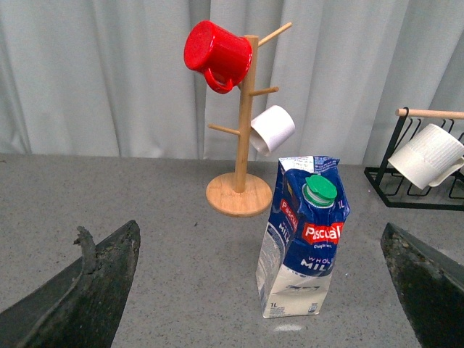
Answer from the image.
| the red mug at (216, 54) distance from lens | 371 millimeters |
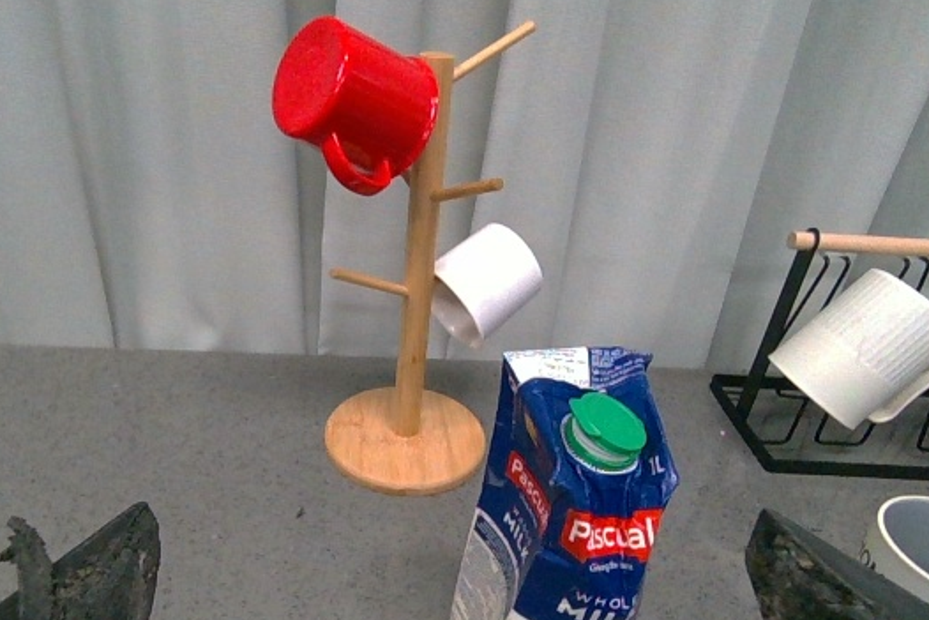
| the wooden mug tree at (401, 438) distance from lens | 562 millimeters |
